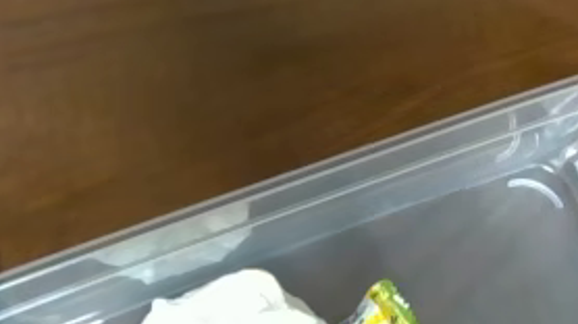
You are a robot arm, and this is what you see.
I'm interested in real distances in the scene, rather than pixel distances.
The spot at 391,92 and the spot at 175,50 sit about 0.12 m from each other.
The spot at 252,231 has a depth from the camera of 0.31 m.
From the lens, the spot at 179,125 is about 0.36 m away.
Measured from the camera, the spot at 391,92 is 0.38 m away.
Along the camera's viewing axis, the spot at 258,160 is 0.36 m out.
